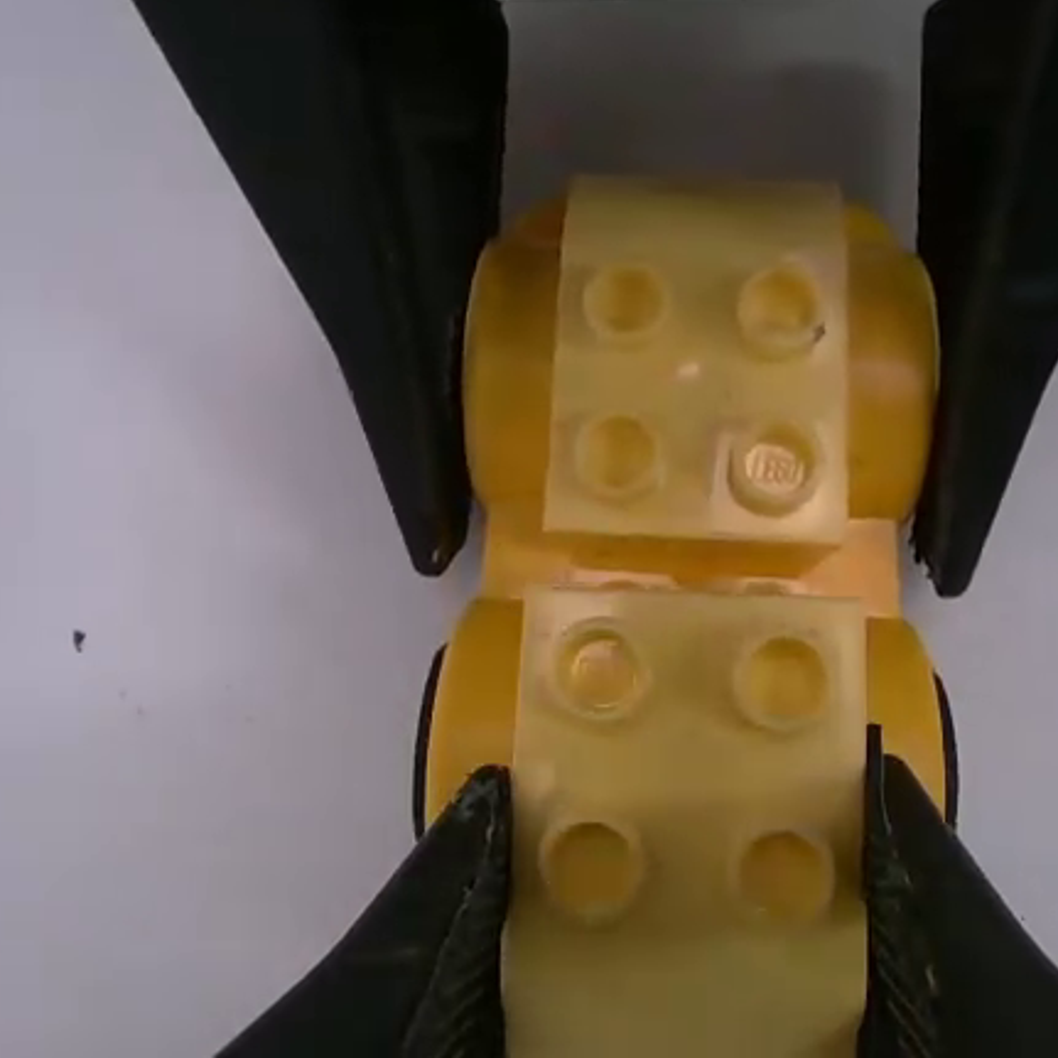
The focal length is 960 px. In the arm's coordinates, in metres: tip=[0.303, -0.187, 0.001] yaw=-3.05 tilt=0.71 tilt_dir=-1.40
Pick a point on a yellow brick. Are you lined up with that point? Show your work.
Yellow brick: pixel (691, 860)
Where the gripper would land if lowered vertically: (672, 797)
Error right in the picture ≈ 0.004 m
Error up in the picture ≈ 0.000 m
Picture right, in the arm's axes = (cos(yaw), sin(yaw)) = (cos(-3.05), sin(-3.05)) = (-0.996, -0.091)
Picture up, in the arm's axes = (-sin(yaw), cos(yaw)) = (0.091, -0.996)
Move = error right * picture right + error up * picture up = 0.004 * (-0.996, -0.091) + 0.000 * (0.091, -0.996) = (-0.004, 0.000) m
Target = tip + move = (0.303, -0.187) + (-0.004, 0.000) = (0.299, -0.187) m
Length of the move = sqrt((-0.004)^2 + 0.000^2) = 0.004 m
Lined up (within 0.02 m)? 0.004 < 0.02, so yes
